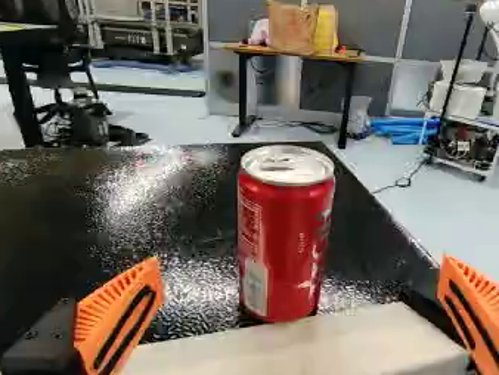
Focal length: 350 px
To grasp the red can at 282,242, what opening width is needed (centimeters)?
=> roughly 5.3 cm
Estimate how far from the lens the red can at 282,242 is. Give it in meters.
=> Depth: 0.197 m.
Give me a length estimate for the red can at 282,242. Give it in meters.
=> My estimate is 0.111 m.
